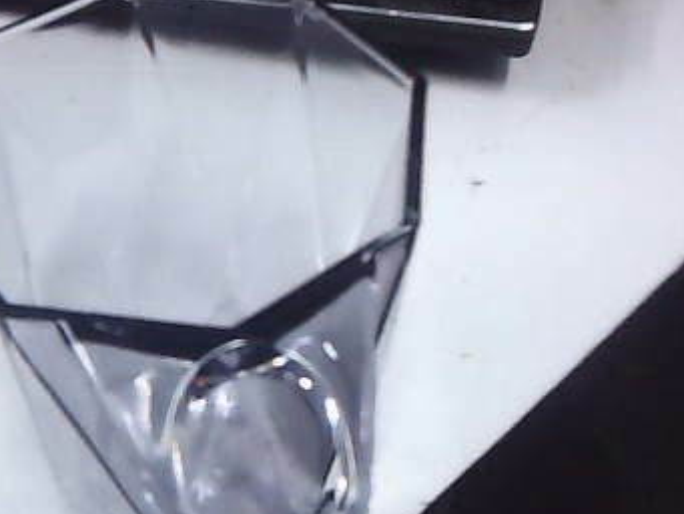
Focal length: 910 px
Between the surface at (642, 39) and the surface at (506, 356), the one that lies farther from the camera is the surface at (642, 39).
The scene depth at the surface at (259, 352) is 12 cm.
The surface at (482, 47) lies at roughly 28 cm from the camera.
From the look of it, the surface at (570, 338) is 24 cm from the camera.
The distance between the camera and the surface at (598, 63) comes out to 31 cm.
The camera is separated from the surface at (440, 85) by 30 cm.
